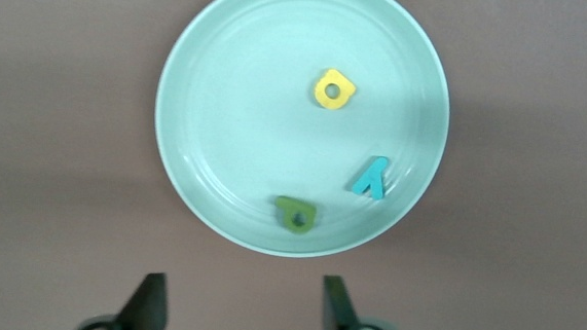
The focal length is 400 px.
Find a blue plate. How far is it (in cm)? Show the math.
Position in the image: (246, 137)
Edges: (155, 114), (448, 114)
Apparent size = 448 - 155 = 293 px
True size: about 19.8 cm
Distance = focal length * true size / apparent size = 400 * 19.8 / 293 = 27.0 cm
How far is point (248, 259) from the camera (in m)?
0.329
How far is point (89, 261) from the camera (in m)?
0.330
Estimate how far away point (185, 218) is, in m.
0.318
